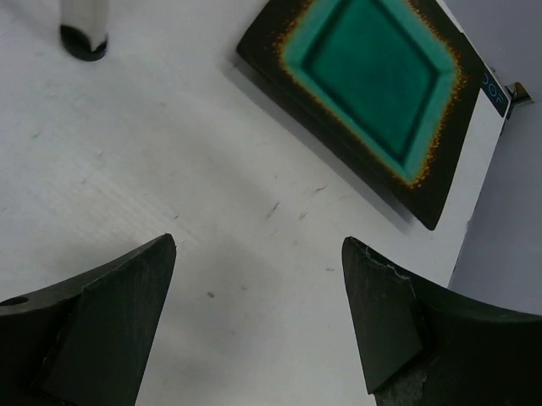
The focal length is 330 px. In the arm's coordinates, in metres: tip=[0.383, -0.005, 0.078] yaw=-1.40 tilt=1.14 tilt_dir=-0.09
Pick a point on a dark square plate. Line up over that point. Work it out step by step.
Dark square plate: at (386, 75)
Going straight down, the gripper lands at: (210, 251)
Gap right in the picture ≈ 0.147 m
Gap up in the picture ≈ 0.156 m
Picture right, in the arm's axes = (cos(yaw), sin(yaw)) = (cos(-1.40), sin(-1.40)) = (0.170, -0.985)
Picture up, in the arm's axes = (-sin(yaw), cos(yaw)) = (0.985, 0.170)
Move = gap right * picture right + gap up * picture up = 0.147 * (0.170, -0.985) + 0.156 * (0.985, 0.170) = (0.179, -0.118) m
Goal = tip + move = (0.383, -0.005) + (0.179, -0.118) = (0.562, -0.123) m
Distance to move = sqrt(0.179^2 + (-0.118)^2) = 0.214 m
Lined up already (within 0.02 m)? 0.214 >= 0.02, so no
